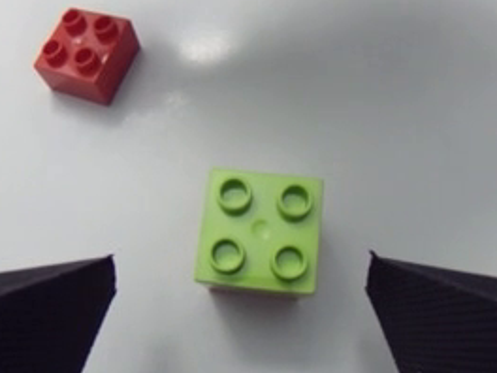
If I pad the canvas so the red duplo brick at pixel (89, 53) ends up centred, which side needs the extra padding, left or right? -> left
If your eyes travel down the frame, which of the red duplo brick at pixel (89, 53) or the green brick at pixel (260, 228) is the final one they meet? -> the green brick
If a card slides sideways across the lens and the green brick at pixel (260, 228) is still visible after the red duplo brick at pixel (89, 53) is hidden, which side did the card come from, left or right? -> left
